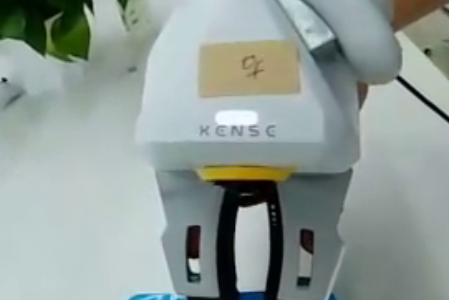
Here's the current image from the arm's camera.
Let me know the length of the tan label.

2.5 centimetres

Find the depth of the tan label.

8.4 centimetres

